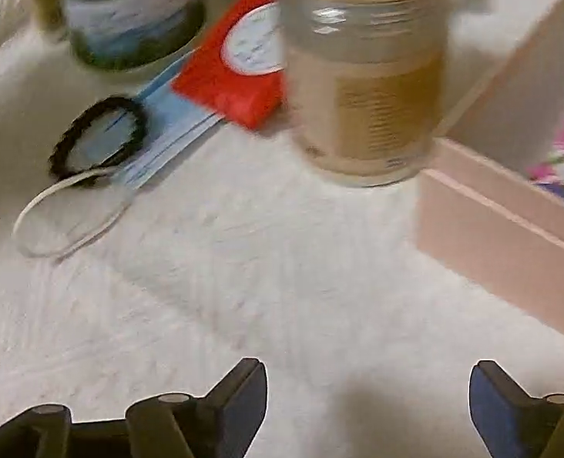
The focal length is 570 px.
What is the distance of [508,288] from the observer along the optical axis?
23.5 centimetres

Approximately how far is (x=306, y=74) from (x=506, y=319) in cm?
13.8

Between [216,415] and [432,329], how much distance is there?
16.0cm

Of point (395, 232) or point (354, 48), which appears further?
point (395, 232)

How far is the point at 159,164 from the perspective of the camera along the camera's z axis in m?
0.313

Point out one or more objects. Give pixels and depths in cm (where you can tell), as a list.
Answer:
- green-lidded glass jar (126, 0)
- tan-lidded jar (366, 46): 21.4 cm
- blue face mask (162, 135): 32.2 cm
- black hair tie (99, 135)
- red packet (235, 55): 30.4 cm

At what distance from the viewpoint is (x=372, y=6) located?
0.202 meters

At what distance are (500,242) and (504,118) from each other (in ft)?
0.219

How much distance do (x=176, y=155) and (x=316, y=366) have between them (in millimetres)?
147

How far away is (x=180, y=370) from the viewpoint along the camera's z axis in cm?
24.6

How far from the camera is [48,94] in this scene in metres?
0.364

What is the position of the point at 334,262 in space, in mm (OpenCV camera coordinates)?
(24, 16, 266)

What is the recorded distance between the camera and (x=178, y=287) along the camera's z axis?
270 mm

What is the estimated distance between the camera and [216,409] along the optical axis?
10.1 centimetres

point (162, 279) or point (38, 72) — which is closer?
point (162, 279)

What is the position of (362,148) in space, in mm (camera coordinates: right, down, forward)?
(36, -37, 260)

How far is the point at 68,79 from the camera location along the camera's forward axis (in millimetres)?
369

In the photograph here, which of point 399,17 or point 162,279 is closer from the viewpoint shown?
point 399,17
